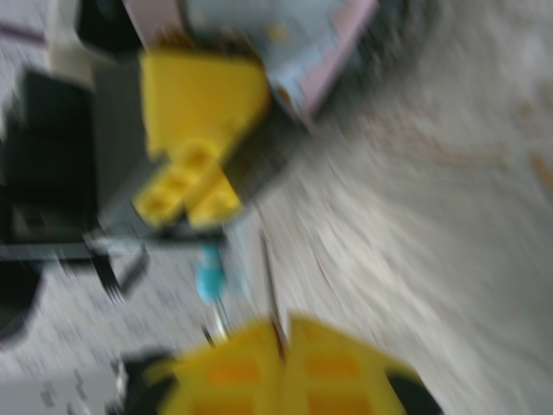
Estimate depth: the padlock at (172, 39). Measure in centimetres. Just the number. 10.1
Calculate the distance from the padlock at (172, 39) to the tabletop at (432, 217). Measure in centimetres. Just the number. 9.8
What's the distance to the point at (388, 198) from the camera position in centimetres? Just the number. 13.2
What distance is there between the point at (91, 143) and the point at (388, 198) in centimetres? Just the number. 11.3
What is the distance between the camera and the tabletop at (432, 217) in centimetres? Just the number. 10.8
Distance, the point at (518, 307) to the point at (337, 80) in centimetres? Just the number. 13.1
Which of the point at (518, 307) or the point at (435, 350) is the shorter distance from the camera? point at (518, 307)
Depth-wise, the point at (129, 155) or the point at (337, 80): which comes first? point at (129, 155)
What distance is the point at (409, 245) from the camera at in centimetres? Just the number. 12.0
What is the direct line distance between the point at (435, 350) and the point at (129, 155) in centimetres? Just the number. 11.1
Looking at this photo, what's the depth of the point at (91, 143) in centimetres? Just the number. 12.1
